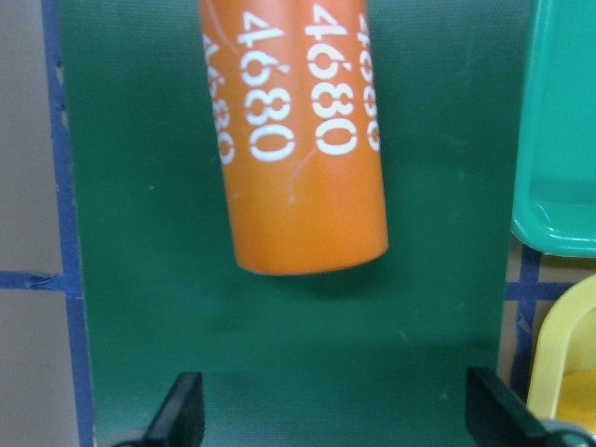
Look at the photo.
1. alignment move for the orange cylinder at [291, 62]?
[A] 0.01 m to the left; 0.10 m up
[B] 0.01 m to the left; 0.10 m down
A
